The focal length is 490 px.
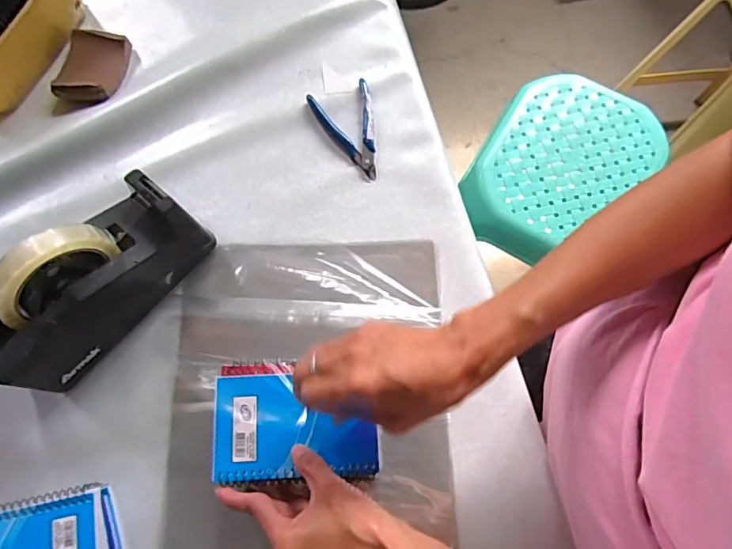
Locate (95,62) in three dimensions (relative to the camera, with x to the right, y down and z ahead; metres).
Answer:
(-0.312, -0.245, 0.570)

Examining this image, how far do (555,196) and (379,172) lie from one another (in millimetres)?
391

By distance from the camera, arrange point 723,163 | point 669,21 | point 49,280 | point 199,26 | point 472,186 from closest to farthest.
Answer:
point 723,163 → point 49,280 → point 199,26 → point 472,186 → point 669,21

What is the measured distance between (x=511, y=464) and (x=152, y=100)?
0.529m

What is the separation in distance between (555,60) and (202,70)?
151.0 cm

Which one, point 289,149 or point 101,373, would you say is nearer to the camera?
point 101,373

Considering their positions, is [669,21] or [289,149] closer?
[289,149]

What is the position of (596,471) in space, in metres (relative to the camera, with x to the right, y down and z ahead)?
(0.153, 0.131, 0.328)

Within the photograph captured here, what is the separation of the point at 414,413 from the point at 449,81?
1484 mm

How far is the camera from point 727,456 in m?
0.201

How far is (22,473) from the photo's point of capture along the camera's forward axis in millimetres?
444

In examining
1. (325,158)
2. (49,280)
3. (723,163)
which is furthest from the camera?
(325,158)

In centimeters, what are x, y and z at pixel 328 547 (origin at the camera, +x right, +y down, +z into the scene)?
(-2.4, 17.7, 32.0)

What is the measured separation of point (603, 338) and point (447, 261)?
18.4 cm

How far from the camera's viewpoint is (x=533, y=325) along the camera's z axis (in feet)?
1.033

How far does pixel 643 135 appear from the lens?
833mm

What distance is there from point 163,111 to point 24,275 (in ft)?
0.839

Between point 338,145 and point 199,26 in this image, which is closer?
point 338,145

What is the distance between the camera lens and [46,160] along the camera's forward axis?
1.764ft

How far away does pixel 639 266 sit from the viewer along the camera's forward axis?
1.036 feet

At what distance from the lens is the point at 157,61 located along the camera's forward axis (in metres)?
0.593

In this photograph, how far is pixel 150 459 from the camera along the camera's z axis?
463 mm

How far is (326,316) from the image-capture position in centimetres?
46.1
